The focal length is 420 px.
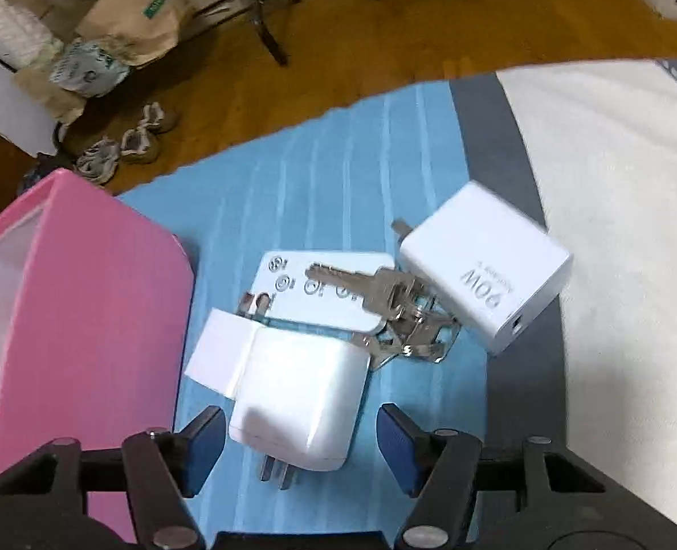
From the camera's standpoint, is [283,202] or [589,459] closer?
[589,459]

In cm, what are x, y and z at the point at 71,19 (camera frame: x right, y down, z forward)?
(-89.7, -93.9, 107.9)

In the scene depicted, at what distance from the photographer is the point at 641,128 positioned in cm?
17.0

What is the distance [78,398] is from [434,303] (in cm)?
16.8

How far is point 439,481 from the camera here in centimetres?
7.2

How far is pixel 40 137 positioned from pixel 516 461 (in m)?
1.82

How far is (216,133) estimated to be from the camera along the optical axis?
42.88 inches

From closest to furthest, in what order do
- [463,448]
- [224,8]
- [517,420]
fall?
[463,448] < [517,420] < [224,8]

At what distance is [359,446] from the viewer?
0.17 meters

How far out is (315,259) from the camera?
8.63 inches

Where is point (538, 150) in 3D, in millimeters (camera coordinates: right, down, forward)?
(102, -65, 193)

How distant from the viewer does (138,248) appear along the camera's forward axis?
8.47 inches

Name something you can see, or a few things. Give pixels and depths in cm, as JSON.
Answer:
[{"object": "white adapter", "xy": [323, 289], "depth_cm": 20.7}, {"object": "white plug charger", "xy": [300, 403], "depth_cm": 16.2}, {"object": "pink box", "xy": [78, 323], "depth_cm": 17.3}]

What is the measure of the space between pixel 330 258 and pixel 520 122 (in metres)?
0.13

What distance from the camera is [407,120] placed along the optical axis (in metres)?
0.24

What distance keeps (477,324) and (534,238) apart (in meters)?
0.04

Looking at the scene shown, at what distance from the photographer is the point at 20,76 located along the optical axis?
1120mm

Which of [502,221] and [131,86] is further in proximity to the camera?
[131,86]
